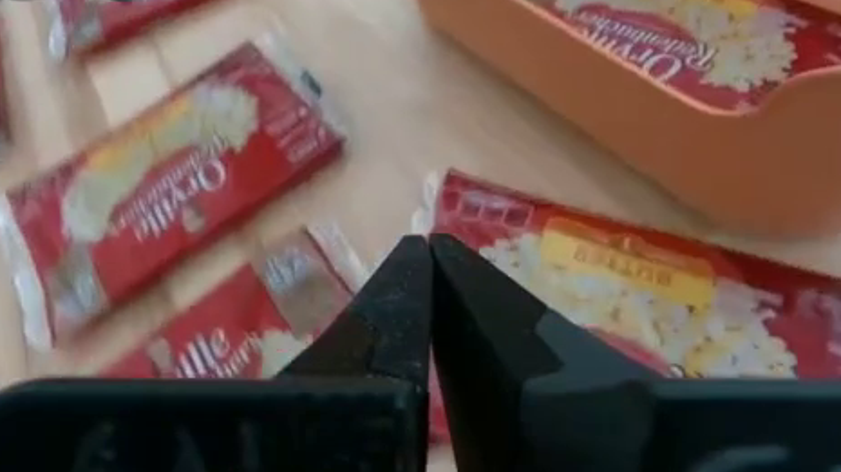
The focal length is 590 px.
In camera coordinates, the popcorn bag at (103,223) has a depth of 0.284m.
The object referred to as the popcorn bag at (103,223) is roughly 0.181m long.
